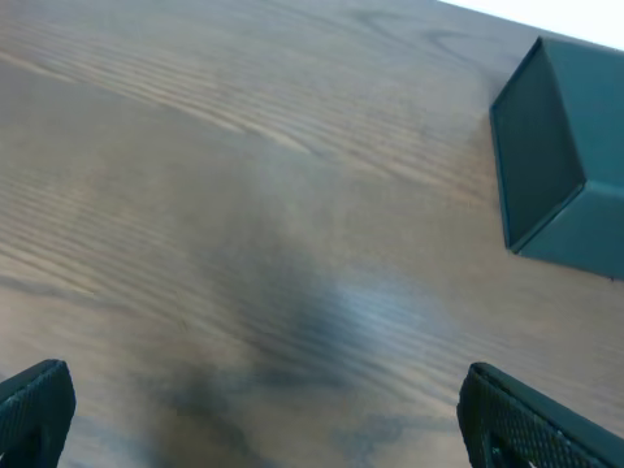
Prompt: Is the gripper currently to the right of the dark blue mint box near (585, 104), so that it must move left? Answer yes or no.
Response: no

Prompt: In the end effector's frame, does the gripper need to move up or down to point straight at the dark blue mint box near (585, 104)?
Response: Up.

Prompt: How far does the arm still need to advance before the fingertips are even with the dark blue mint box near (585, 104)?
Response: 9.7 inches.

